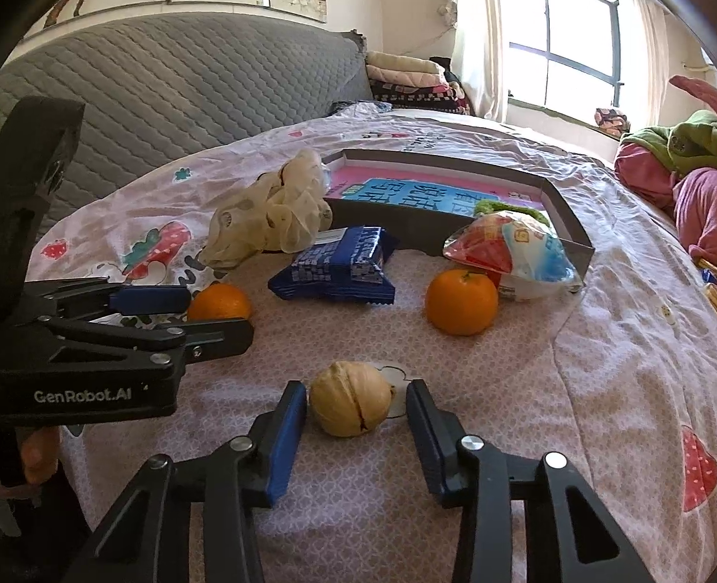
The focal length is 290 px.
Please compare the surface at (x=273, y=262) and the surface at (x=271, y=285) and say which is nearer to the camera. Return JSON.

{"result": "surface at (x=271, y=285)"}

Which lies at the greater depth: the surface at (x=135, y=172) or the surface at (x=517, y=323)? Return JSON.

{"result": "surface at (x=135, y=172)"}

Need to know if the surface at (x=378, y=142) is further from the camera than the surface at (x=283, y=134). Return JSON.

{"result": false}

